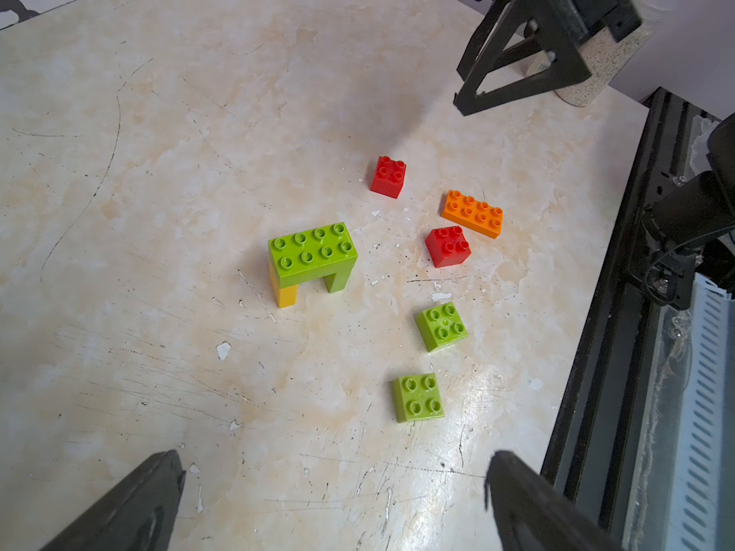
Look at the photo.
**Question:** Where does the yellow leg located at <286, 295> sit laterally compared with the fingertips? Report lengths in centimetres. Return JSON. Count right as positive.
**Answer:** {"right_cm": -3.4}

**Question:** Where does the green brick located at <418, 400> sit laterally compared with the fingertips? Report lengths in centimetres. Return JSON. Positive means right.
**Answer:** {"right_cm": 7.0}

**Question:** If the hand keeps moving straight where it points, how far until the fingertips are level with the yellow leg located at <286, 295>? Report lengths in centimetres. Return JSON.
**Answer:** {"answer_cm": 17.8}

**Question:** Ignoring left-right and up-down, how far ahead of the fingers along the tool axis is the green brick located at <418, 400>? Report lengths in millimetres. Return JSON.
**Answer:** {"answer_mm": 128}

